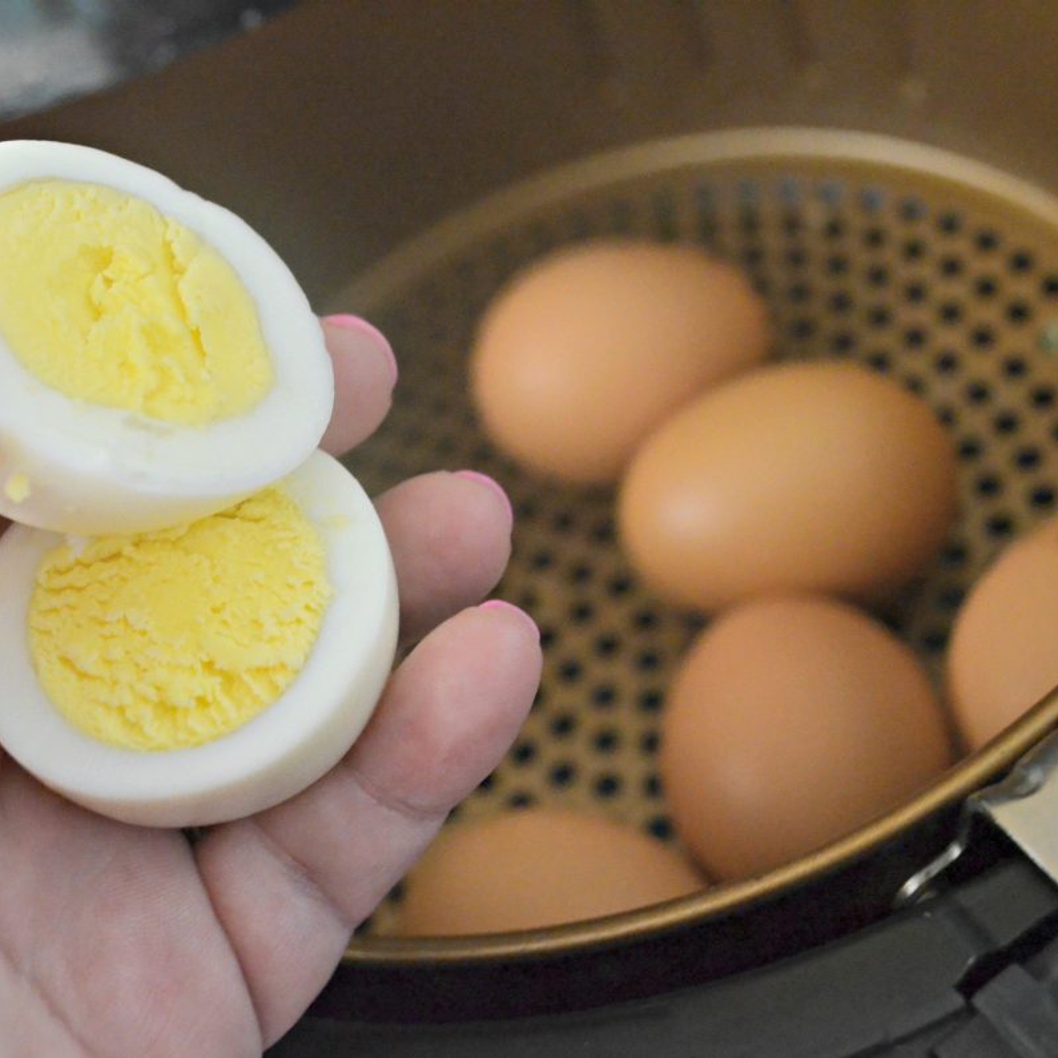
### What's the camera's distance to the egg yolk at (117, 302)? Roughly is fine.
roughly 0.24 m

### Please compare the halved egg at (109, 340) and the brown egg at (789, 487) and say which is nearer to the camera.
the halved egg

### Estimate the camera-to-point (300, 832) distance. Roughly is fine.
roughly 0.26 m

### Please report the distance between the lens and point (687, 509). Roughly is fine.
roughly 0.31 m

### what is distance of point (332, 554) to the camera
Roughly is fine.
roughly 0.25 m

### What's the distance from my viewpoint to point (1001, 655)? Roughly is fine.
roughly 0.28 m

